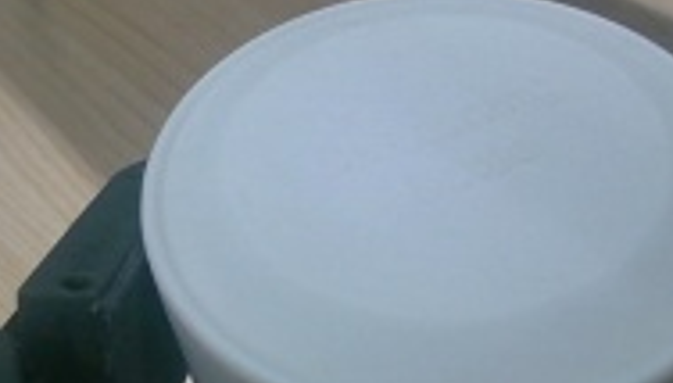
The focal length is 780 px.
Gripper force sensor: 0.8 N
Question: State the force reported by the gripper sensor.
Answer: 0.8 N

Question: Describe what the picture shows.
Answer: A round, pale white object with a flat, rimmed top fills most of the view, with a dark green gripper-like part at the lower left and a light wood-grain surface behind.

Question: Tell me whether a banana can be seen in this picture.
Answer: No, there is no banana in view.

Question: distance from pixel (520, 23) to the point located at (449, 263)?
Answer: 1.9in.

